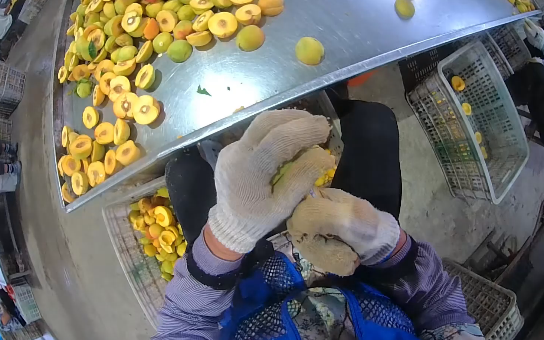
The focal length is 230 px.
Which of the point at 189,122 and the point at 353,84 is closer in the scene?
the point at 189,122

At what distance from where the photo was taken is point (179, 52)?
0.45m

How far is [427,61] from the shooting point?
722 millimetres

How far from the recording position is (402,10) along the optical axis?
0.39 metres

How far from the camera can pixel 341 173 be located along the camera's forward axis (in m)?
0.42

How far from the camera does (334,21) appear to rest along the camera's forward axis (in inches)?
16.81

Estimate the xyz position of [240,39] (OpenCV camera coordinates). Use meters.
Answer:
(-0.066, -0.280, 0.430)

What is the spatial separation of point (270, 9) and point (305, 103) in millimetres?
341

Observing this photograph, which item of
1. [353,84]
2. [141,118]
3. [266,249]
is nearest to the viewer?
[266,249]

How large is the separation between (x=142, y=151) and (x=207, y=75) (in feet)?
0.78

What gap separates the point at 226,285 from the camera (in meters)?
0.25

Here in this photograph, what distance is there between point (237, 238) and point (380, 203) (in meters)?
0.31

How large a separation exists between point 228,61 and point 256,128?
35.5cm

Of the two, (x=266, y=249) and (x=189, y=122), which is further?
(x=189, y=122)

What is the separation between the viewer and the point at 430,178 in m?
0.75

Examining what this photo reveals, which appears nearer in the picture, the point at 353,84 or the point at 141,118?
the point at 141,118

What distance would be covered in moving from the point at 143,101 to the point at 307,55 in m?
0.37

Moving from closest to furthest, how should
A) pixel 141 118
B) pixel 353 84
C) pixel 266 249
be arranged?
1. pixel 266 249
2. pixel 141 118
3. pixel 353 84

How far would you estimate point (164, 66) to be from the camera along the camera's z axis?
0.48 m

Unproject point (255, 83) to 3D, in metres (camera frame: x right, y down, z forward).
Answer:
(-0.035, -0.179, 0.450)

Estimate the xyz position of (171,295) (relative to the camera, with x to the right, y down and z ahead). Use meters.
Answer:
(-0.125, 0.164, 0.239)

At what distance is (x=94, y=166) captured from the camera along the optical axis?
458mm

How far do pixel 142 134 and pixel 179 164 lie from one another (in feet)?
0.55
